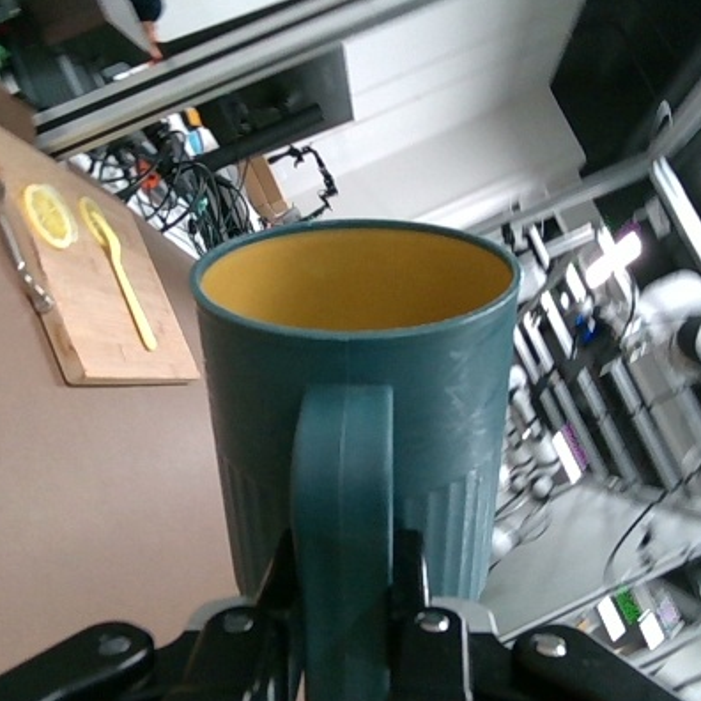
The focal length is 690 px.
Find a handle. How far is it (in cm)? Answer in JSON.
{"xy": [342, 443], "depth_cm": 11.5}
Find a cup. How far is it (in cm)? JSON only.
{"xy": [358, 337], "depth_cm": 12.3}
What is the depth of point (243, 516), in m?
0.151
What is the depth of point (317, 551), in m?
0.114
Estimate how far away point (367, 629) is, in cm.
12.3
